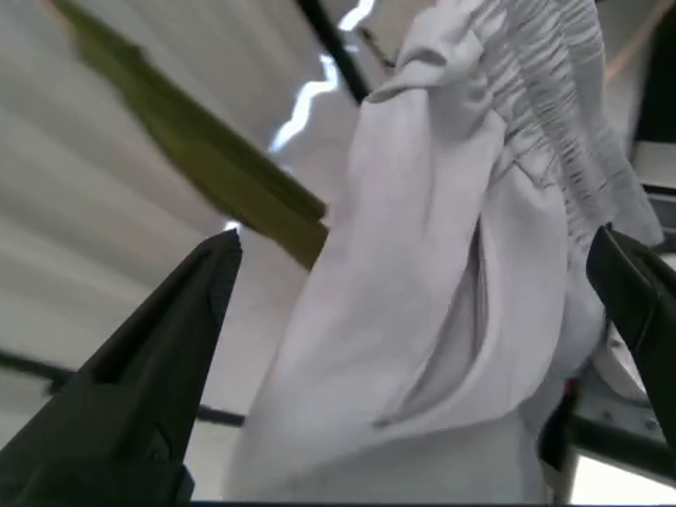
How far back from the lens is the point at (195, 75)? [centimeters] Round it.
approx. 147 cm
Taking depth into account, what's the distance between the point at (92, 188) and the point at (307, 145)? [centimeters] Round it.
approx. 77 cm
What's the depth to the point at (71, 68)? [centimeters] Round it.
approx. 119 cm
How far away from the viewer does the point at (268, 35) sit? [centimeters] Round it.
approx. 167 cm
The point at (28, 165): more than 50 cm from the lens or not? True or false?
true
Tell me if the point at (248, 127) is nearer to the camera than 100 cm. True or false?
false
